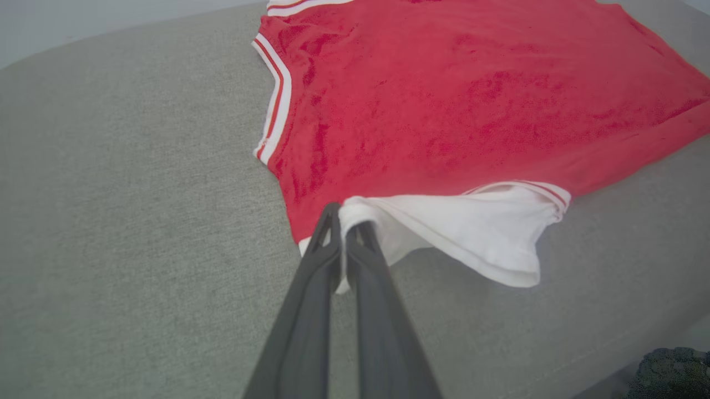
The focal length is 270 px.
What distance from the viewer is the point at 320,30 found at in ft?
0.899

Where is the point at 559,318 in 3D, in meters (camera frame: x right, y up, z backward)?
(0.129, -0.081, -0.166)

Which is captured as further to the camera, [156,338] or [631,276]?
[631,276]

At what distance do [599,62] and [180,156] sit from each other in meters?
0.408

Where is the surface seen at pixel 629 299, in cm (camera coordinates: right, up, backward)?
(18.7, -7.4, -17.4)

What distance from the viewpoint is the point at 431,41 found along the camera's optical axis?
0.282 metres

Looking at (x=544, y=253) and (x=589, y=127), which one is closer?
(x=544, y=253)

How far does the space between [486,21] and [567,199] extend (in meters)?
0.237

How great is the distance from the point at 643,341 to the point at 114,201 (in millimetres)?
383

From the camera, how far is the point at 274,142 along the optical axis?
0.206m

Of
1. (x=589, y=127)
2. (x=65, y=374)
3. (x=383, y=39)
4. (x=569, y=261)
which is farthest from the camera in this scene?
(x=383, y=39)

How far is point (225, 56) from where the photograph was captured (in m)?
0.279

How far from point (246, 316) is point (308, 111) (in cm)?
15.2

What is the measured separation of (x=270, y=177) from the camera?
195 millimetres

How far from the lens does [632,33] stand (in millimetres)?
306

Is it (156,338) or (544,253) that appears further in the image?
(544,253)

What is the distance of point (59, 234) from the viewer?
0.568 feet

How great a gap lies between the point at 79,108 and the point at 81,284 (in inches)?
7.29

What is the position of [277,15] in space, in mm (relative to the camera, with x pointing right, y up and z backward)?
(-88, 196, -298)

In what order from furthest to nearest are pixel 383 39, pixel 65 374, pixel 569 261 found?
pixel 383 39
pixel 569 261
pixel 65 374

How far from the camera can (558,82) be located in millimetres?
251

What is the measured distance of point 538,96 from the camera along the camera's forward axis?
0.789ft

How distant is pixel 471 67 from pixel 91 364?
355mm
